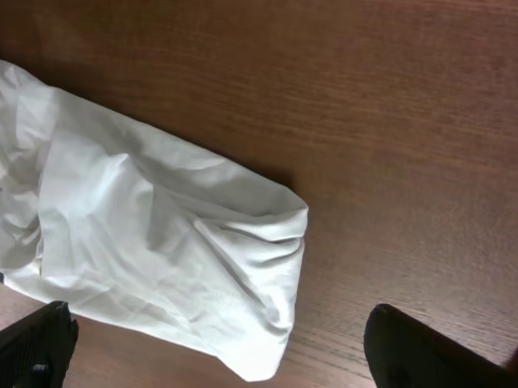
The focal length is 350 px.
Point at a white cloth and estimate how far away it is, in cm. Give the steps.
Pixel: (137, 230)
Opposite edges: (39, 298), (105, 108)
Span in pixels = sqrt((105 - 39)^2 + (298 - 108)^2) = 201 px
Actual span ≈ 15.9 cm
Depth = focal length * actual span / span in pixels = 350 * 15.9 / 201 = 27.7 cm
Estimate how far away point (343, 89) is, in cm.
24.2
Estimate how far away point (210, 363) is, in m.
0.30
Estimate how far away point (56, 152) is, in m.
0.25
